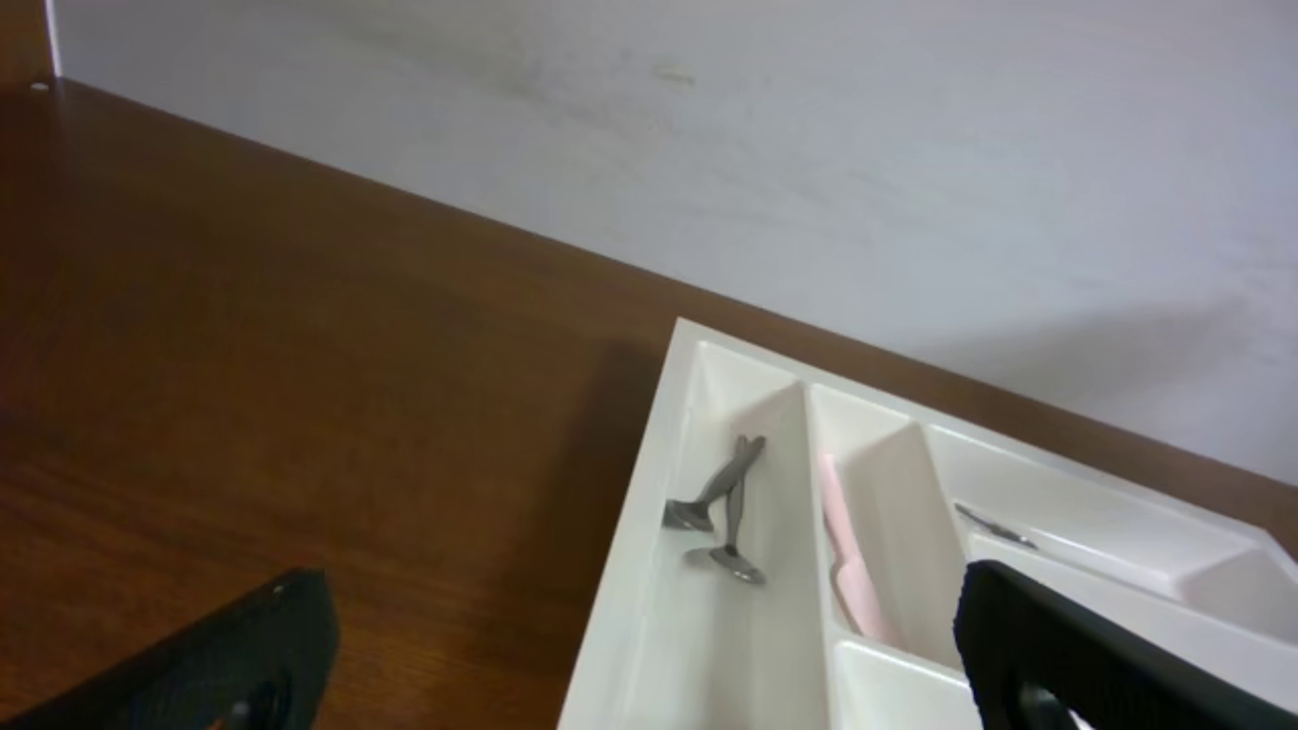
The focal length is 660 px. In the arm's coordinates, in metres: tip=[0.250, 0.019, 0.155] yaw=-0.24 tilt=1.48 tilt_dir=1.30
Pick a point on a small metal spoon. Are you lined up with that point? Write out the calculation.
Small metal spoon: at (682, 514)
Going straight down, the gripper lands: below the image
Gap right in the image ≈ 0.070 m
Gap up in the image ≈ 0.197 m
Image right, in the arm's axes = (cos(yaw), sin(yaw)) = (cos(-0.24), sin(-0.24)) = (0.971, -0.238)
Image up, in the arm's axes = (-sin(yaw), cos(yaw)) = (0.238, 0.971)
Move = gap right × image right + gap up × image up = 0.070 × (0.971, -0.238) + 0.197 × (0.238, 0.971) = (0.115, 0.175) m
Goal = tip + move = (0.250, 0.019) + (0.115, 0.175) = (0.365, 0.194) m
Length of the move = √(0.115² + 0.175²) = 0.209 m
Lined up (within 0.02 m)? 0.209 ≥ 0.02, so no
